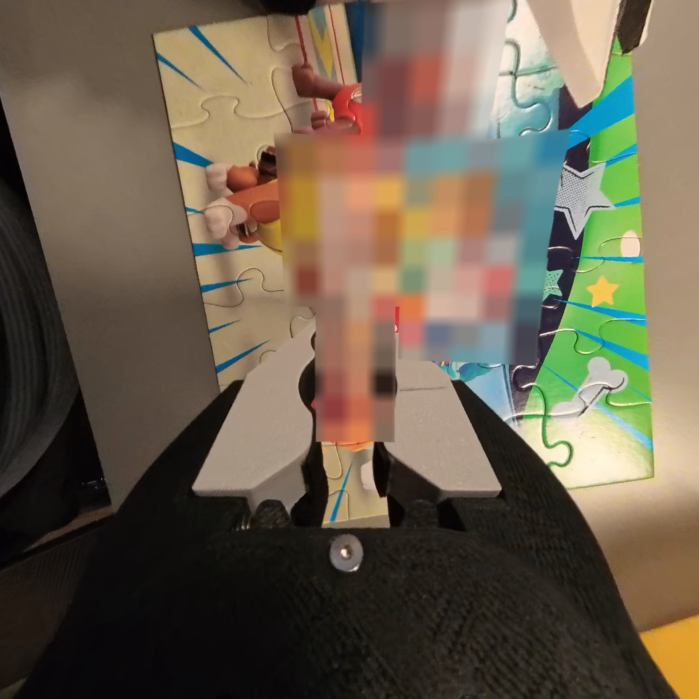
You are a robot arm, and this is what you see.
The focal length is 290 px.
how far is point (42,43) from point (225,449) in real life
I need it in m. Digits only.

0.225

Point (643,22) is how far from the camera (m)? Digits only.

0.099

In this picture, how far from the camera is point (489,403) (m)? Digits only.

0.162

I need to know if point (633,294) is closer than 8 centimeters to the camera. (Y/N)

N

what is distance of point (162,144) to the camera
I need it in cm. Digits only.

14.9

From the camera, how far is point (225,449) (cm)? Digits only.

7.3

